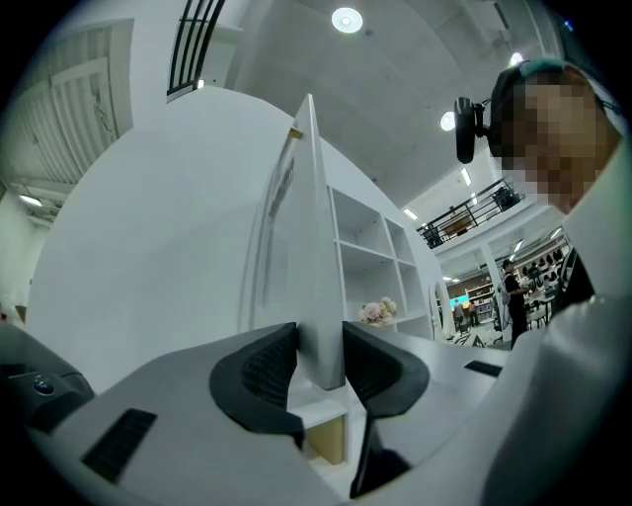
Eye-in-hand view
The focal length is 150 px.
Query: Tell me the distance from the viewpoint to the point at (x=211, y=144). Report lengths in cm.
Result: 72.9 centimeters
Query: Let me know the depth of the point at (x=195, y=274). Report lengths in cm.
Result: 46.4 centimeters
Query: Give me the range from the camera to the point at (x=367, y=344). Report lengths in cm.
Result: 7.5 centimeters
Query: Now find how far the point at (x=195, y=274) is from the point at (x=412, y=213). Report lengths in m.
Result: 7.175 meters
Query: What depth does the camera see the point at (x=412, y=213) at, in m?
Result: 5.675 meters
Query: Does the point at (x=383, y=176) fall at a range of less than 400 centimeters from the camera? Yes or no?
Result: no
